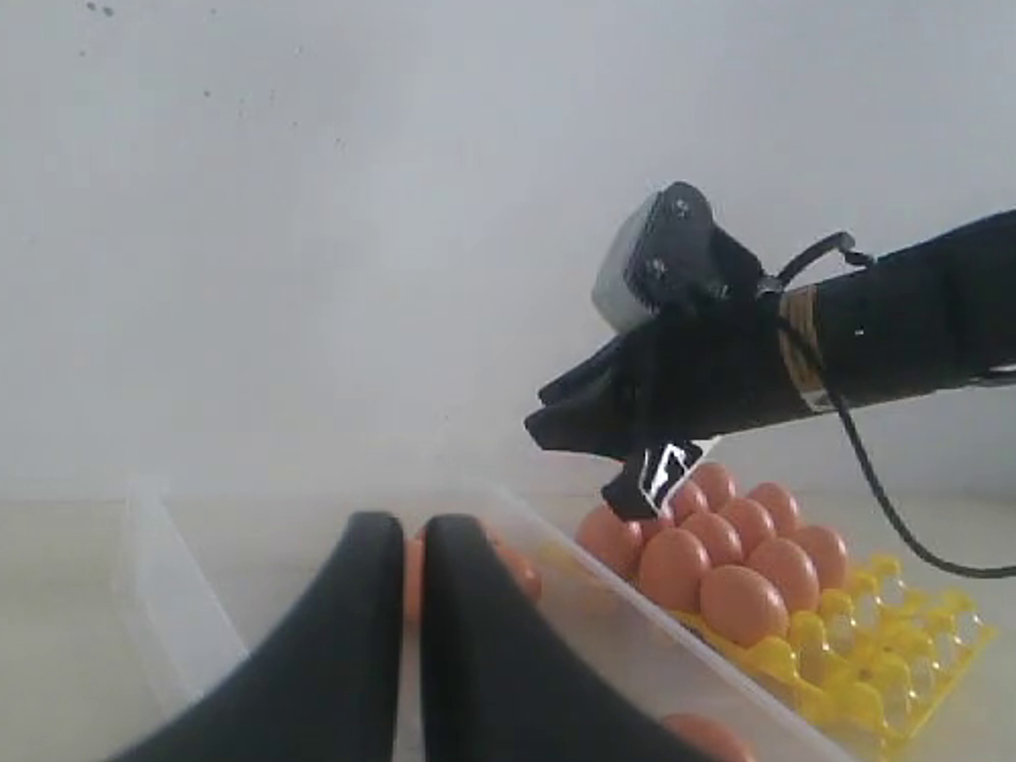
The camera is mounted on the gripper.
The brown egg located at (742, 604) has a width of 0.048 metres.
